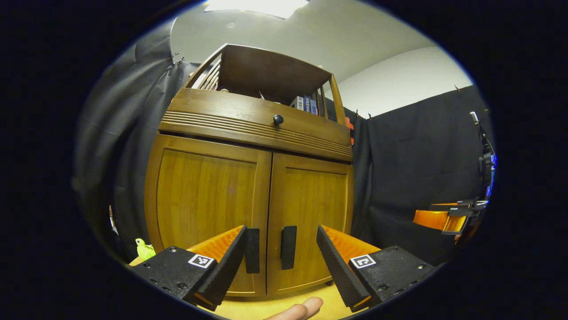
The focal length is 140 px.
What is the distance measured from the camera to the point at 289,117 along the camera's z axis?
1.177ft

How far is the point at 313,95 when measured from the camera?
0.721m

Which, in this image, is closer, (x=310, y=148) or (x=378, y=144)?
(x=310, y=148)

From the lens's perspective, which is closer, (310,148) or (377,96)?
(310,148)

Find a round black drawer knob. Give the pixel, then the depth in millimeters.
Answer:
[278, 119], 318 millimeters

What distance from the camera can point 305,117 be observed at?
382mm

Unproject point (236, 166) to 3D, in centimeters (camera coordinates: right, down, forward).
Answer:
(-9.5, 1.0, 27.4)

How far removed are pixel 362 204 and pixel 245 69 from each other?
135.2 centimetres

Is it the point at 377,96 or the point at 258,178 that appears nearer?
the point at 258,178

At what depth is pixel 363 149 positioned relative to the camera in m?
1.103

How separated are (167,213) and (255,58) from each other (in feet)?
2.440

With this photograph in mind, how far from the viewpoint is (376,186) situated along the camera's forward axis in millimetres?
993

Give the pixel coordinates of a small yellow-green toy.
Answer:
[143, 249]

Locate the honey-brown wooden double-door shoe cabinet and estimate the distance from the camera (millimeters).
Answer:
[249,209], 267 millimeters

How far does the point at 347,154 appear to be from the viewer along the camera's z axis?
1.363 ft

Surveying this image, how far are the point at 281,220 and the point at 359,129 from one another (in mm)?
1201

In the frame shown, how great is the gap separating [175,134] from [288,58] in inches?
23.84

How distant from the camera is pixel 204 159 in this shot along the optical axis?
0.815 feet

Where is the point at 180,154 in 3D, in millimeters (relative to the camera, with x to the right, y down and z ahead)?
(-202, -17, 227)

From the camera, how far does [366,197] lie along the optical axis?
1.030 m
